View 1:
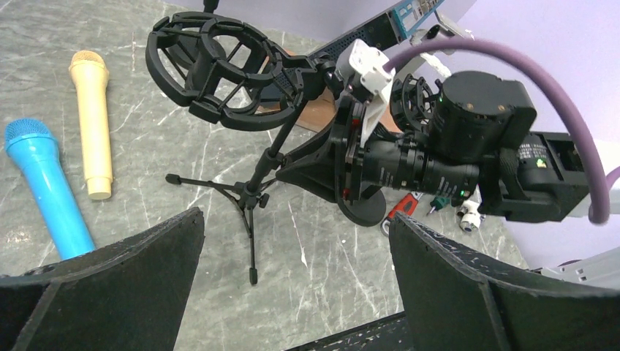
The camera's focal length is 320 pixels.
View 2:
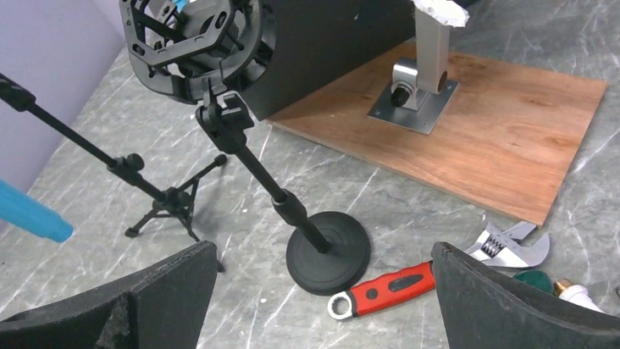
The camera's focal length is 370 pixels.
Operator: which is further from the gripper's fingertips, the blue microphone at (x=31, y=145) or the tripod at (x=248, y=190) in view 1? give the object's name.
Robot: The blue microphone
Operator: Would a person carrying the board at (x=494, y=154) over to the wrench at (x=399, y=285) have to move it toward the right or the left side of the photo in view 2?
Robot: Left
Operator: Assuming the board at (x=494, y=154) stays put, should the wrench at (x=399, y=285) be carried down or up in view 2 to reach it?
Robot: Up
